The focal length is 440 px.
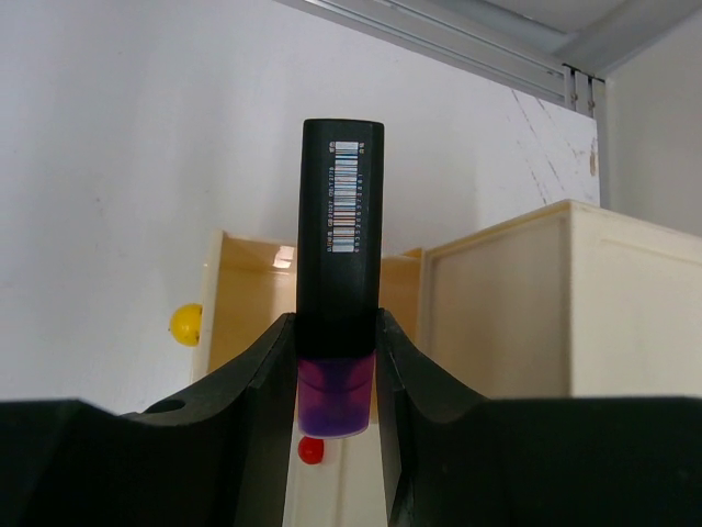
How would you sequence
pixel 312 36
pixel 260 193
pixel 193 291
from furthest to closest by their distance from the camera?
pixel 312 36, pixel 260 193, pixel 193 291

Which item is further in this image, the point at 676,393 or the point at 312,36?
the point at 312,36

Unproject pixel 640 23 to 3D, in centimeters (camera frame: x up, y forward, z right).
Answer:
(28.3, 49.9, 33.4)

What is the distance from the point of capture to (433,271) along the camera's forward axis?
0.19 m

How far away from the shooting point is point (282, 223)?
338mm

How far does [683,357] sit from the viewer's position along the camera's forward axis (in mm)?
132

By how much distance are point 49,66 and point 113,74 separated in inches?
1.50

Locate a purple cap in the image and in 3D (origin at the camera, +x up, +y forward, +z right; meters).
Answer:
[335,404], at (-0.045, 0.142, -0.006)

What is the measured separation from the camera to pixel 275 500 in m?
0.09

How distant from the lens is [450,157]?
413mm

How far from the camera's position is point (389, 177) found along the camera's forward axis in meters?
0.38

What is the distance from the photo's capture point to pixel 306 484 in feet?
0.96

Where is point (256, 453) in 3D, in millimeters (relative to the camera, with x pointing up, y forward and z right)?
(-32, 74, -17)

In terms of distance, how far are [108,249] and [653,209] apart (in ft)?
1.70

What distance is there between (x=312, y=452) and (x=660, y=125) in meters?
0.49

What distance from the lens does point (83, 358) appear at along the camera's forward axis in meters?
0.27

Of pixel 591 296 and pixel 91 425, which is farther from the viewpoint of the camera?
pixel 591 296

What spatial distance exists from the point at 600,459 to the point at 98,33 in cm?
38.6
